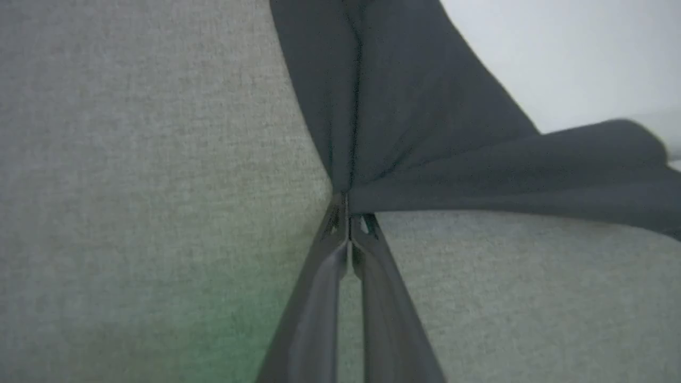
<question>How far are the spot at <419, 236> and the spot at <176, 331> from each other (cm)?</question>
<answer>My estimate is 10.5 cm.</answer>
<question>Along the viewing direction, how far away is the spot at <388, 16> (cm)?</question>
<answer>About 13.4 cm.</answer>
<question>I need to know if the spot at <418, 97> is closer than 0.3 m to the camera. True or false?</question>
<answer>true</answer>
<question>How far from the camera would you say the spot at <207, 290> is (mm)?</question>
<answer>About 101 mm.</answer>
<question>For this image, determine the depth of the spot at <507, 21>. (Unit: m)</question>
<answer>Roughly 0.142 m.</answer>
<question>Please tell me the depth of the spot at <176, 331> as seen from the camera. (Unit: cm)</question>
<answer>Its depth is about 9.7 cm.</answer>
